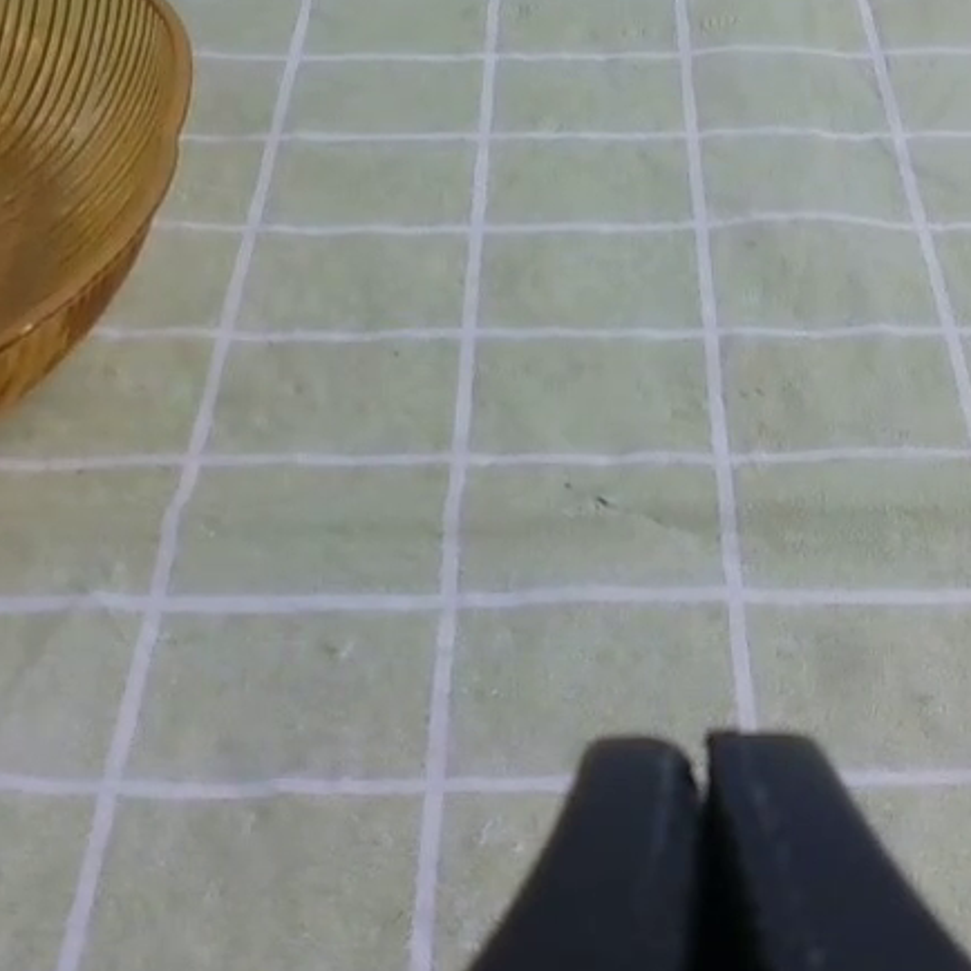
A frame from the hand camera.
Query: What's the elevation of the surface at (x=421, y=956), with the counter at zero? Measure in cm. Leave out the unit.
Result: 0.0
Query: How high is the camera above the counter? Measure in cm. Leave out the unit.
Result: 23.2
